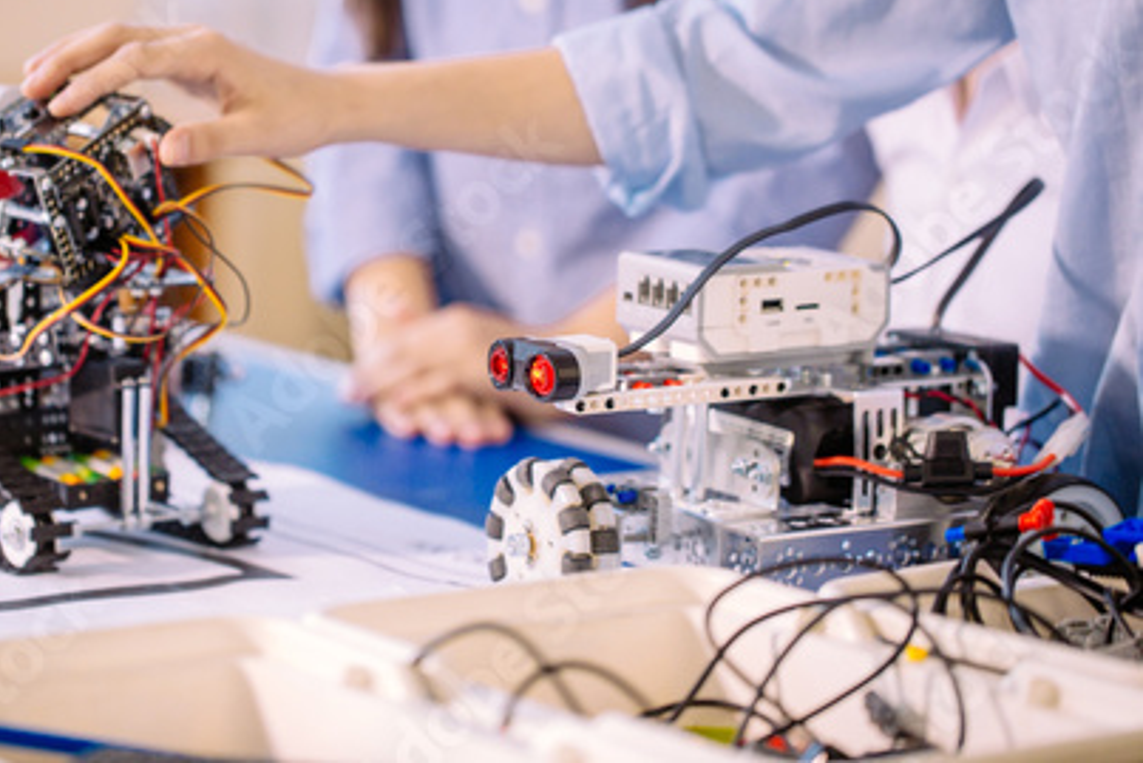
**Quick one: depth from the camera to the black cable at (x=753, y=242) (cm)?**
108.8

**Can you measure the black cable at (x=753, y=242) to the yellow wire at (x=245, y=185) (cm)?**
24.1

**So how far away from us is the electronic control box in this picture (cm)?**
106.8

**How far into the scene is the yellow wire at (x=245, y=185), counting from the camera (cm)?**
119.3

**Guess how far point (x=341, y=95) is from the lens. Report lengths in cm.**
121.6

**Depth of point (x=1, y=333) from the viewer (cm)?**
116.7

